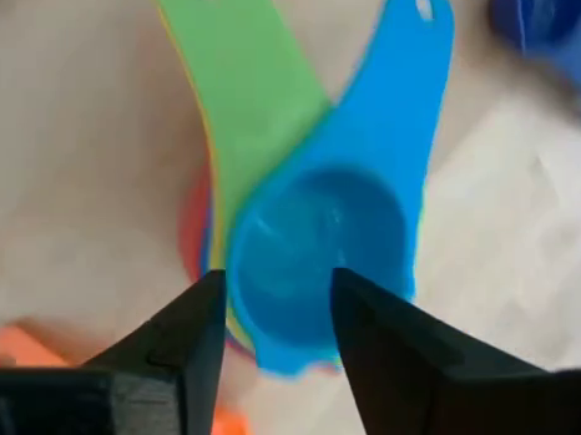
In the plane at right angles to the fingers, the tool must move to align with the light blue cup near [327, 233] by 2.0 cm to the right and 0.2 cm up.
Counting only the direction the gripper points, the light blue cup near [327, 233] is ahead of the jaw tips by 3.0 cm.
